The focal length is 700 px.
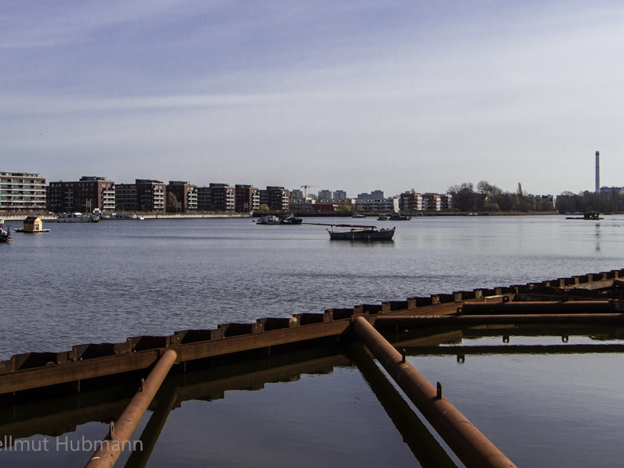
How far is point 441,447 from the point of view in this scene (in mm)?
10912

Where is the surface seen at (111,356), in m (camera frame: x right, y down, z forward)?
(-3.81, 2.32, 13.46)

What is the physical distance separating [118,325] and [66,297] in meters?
9.40

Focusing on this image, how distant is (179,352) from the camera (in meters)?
14.4

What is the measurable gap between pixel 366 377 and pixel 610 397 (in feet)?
16.4

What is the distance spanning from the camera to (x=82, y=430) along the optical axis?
12150 mm

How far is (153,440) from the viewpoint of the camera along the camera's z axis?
1155cm

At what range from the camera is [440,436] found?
11.2 m

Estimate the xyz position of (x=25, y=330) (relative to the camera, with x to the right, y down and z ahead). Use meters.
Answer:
(-9.41, 3.17, 23.36)

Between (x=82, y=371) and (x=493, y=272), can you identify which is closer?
(x=82, y=371)

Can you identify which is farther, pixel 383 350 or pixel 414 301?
pixel 414 301

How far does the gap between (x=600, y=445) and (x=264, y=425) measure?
216 inches

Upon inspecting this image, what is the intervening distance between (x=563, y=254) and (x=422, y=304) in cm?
4886

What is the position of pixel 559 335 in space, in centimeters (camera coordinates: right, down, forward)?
(742, 305, 2090)

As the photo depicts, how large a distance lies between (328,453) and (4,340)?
14311 millimetres

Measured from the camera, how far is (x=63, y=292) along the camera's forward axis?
34537mm

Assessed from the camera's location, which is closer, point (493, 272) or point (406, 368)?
point (406, 368)

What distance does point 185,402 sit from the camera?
13.8 m

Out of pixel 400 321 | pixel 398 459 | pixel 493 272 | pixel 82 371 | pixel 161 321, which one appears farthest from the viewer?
pixel 493 272

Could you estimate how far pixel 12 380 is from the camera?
12.1 metres

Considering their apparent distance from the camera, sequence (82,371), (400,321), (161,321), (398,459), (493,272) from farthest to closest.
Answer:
(493,272)
(161,321)
(400,321)
(82,371)
(398,459)

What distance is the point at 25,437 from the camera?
11.8 meters

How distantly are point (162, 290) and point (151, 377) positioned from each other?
77.0ft
